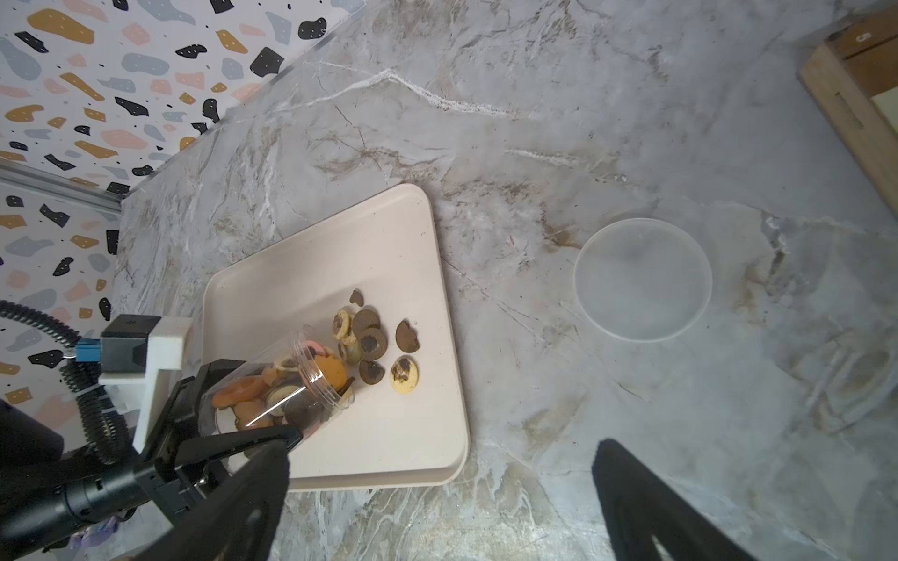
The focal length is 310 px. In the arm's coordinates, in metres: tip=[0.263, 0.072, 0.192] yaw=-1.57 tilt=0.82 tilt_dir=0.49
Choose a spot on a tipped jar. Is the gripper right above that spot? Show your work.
Tipped jar: pixel (312, 375)
Spot straight below the gripper: (544, 398)
Gap right in the picture ≈ -0.182 m
Gap up in the picture ≈ 0.014 m
Picture right, in the arm's axes = (cos(yaw), sin(yaw)) = (cos(-1.57), sin(-1.57)) = (0.001, -1.000)
Picture up, in the arm's axes = (-sin(yaw), cos(yaw)) = (1.000, 0.001)
Move = gap right × picture right + gap up × picture up = -0.182 × (0.001, -1.000) + 0.014 × (1.000, 0.001) = (0.014, 0.182) m
New position = tip + move = (0.263, 0.072) + (0.014, 0.182) = (0.277, 0.254) m
Length of the move = √(0.014² + 0.182²) = 0.183 m
Lined up (within 0.02 m)? 0.183 ≥ 0.02, so no
